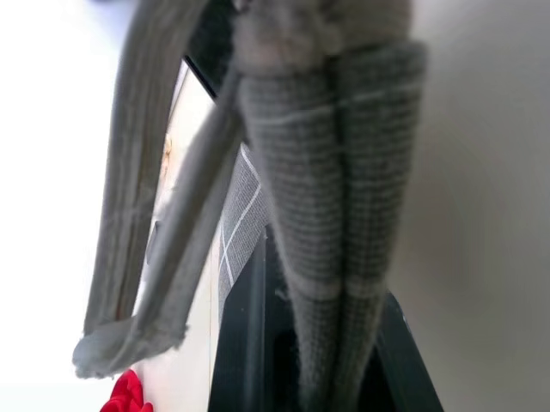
What's the distance to the spot at x=122, y=72 from the camera position? Report lengths in inches.

2.7 in.

Give me the range from the camera to the spot at x=156, y=143. Report lengths in inches.

2.8 in.

3 in — is the spot at x=339, y=28 closer than that to the camera? Yes or no?

Yes.

distance camera the spot at x=88, y=372
Report lengths in inches.

2.6 in.

How distant is the spot at x=122, y=72 from the spot at x=241, y=315? Report lengths in inches.

2.1 in.

